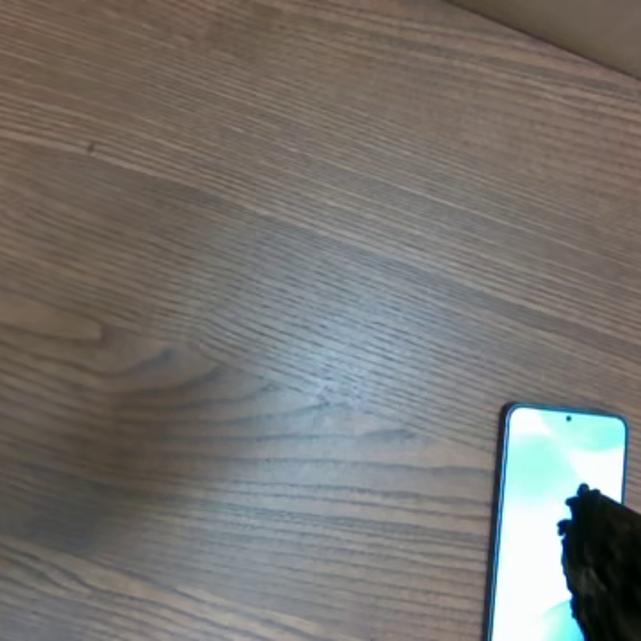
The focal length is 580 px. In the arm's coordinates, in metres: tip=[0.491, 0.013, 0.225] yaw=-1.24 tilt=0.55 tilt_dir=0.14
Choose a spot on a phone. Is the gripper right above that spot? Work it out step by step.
Phone: pixel (563, 444)
Where the gripper would land: (205, 416)
Gap right in the picture ~ 0.207 m
Gap up in the picture ~ -0.014 m
Picture right, in the arm's axes = (cos(yaw), sin(yaw)) = (cos(-1.24), sin(-1.24)) = (0.325, -0.946)
Picture up, in the arm's axes = (-sin(yaw), cos(yaw)) = (0.946, 0.325)
Move = gap right * picture right + gap up * picture up = 0.207 * (0.325, -0.946) + (-0.014) * (0.946, 0.325) = (0.054, -0.200) m
New position = tip + move = (0.491, 0.013) + (0.054, -0.200) = (0.545, -0.187) m
Length of the move = sqrt(0.054**2 + (-0.200)**2) = 0.207 m
Lined up (within 0.02 m)? 0.207 >= 0.02, so no
